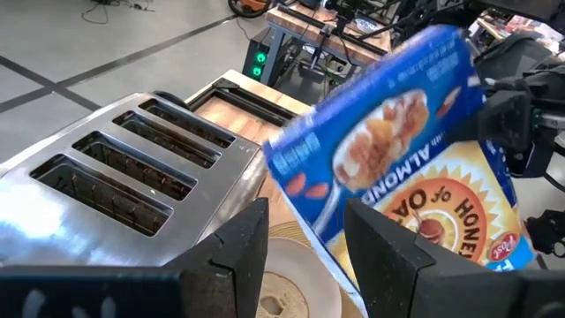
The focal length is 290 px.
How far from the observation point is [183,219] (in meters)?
0.288

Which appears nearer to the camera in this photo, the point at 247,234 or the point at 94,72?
the point at 247,234

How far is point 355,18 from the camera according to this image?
73.06 inches

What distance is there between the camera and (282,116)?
82.1cm

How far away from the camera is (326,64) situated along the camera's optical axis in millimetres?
2628

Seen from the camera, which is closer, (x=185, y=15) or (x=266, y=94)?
(x=266, y=94)

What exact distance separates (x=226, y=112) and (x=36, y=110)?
1.562 metres

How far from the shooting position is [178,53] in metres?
2.663

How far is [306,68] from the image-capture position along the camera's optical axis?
2.935 meters

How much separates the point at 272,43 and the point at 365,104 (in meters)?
1.854

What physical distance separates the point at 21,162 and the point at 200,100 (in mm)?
501

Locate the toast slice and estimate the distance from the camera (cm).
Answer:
[284, 296], 43.3 cm

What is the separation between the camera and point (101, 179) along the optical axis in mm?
297

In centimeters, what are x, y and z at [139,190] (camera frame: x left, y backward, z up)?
(15.0, -29.5, -3.0)

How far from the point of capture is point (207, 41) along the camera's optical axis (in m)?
3.025

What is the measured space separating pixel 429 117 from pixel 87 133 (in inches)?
14.15

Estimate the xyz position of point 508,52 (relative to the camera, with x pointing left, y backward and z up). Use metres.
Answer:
(-2.137, -2.701, 1.039)

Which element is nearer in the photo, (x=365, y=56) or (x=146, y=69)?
(x=365, y=56)
